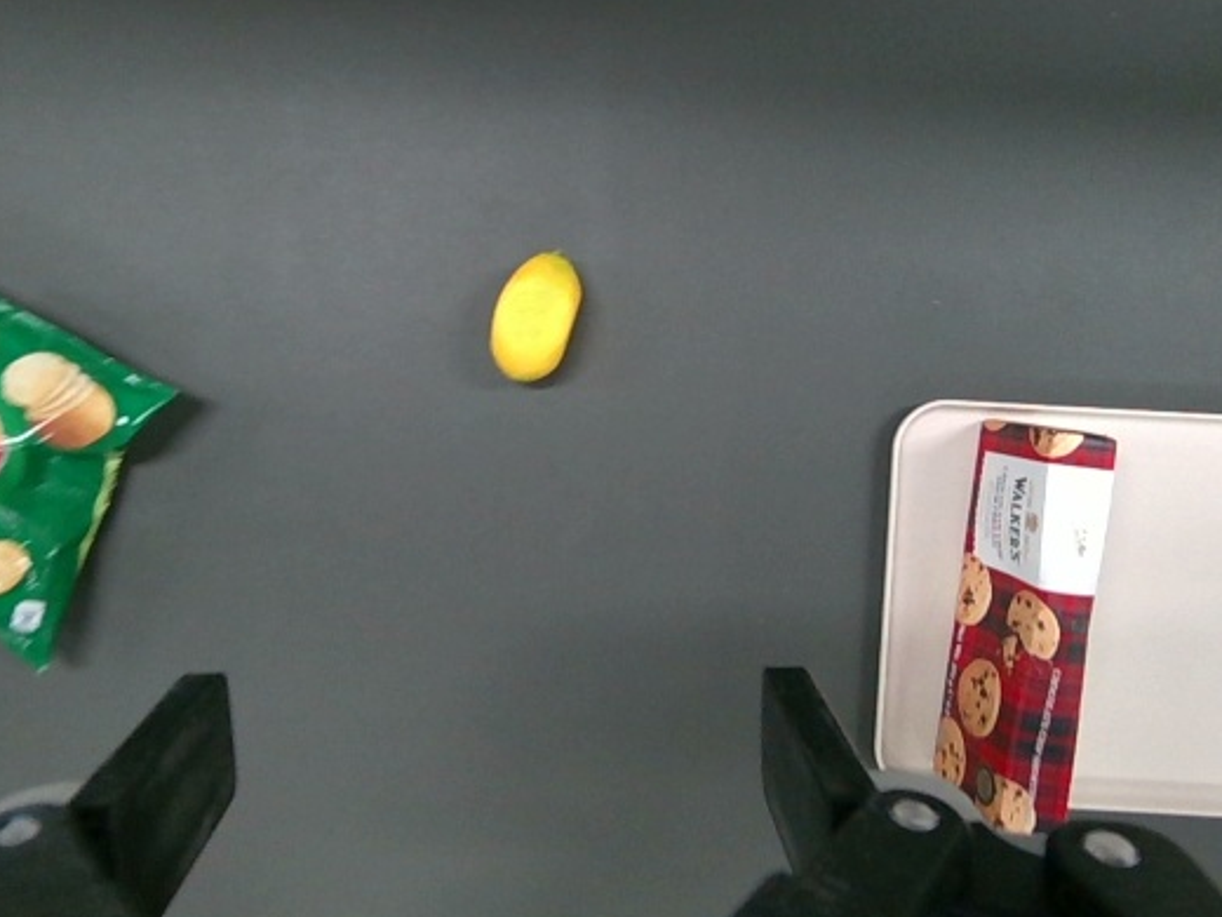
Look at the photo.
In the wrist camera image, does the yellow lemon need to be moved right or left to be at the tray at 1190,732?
right

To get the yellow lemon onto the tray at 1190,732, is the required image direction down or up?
down

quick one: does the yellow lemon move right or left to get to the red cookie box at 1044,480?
right

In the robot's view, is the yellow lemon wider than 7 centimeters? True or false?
false

